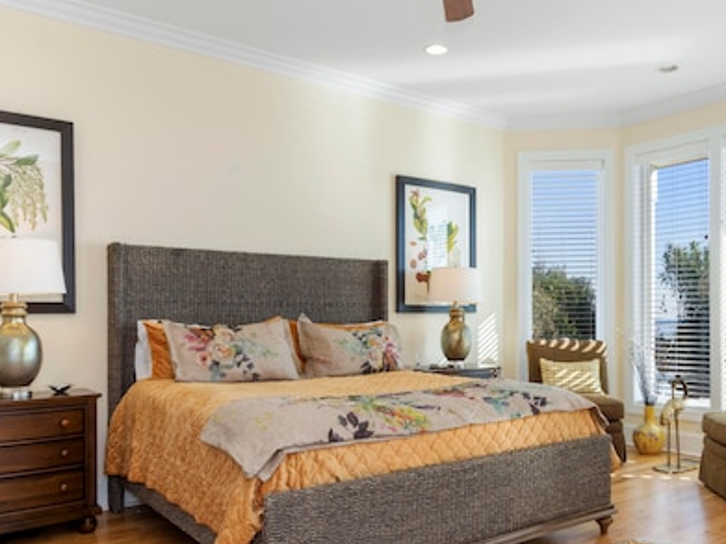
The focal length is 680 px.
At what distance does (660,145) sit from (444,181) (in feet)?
6.06

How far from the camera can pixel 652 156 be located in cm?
571

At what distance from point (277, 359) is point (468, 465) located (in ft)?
4.82

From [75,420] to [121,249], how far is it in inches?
39.9

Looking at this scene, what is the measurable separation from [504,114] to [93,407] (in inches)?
161

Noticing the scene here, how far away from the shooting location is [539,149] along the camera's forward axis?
20.0 ft

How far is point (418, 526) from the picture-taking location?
2707mm

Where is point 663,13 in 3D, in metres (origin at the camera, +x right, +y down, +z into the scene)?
(1.75, -1.50, 3.92)

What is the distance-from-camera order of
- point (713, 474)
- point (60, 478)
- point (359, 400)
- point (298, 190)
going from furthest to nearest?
1. point (298, 190)
2. point (713, 474)
3. point (60, 478)
4. point (359, 400)

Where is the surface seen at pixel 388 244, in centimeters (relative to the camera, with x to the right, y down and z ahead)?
(21, -21, 532)

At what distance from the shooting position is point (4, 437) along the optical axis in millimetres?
3361

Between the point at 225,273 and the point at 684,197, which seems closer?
the point at 225,273

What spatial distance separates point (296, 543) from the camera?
2398mm

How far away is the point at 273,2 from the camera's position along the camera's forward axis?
155 inches

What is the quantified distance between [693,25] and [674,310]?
2393 millimetres

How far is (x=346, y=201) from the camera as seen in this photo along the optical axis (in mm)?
5112

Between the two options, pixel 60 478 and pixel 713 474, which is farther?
pixel 713 474

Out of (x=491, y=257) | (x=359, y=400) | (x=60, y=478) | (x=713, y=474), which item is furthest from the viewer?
(x=491, y=257)

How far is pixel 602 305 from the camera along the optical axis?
5863 millimetres

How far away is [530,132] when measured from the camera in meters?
6.10

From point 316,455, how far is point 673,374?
4.06m

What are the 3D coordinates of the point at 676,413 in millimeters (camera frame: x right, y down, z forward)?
(2353, 1057, 4904)

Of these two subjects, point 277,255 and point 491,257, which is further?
point 491,257
